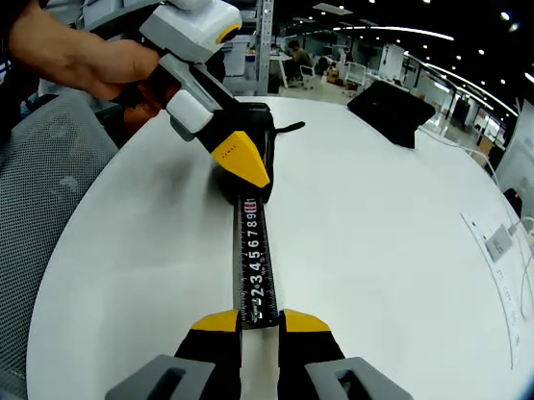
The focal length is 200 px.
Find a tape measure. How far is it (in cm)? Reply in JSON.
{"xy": [255, 299], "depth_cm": 11.6}
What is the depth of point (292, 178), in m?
0.241
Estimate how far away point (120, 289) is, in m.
0.130
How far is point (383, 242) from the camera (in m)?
0.180
